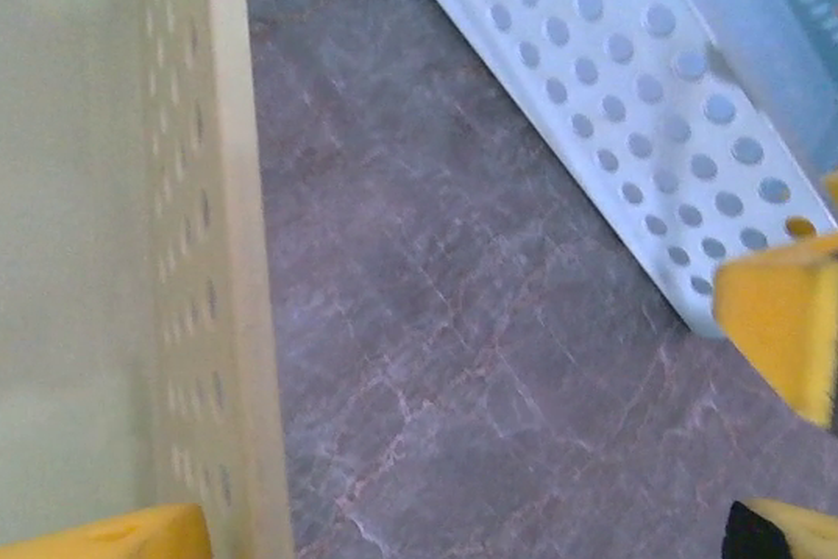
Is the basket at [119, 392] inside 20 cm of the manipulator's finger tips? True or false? true
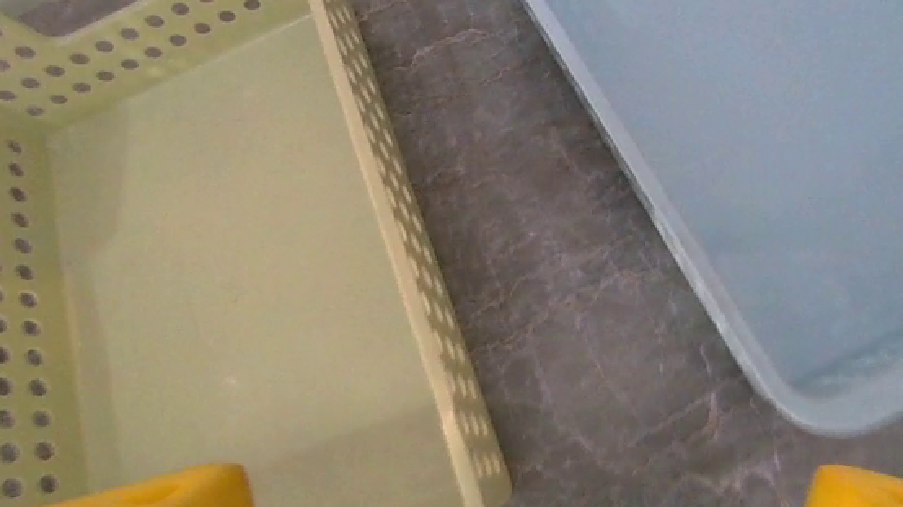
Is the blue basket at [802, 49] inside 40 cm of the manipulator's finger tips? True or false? true
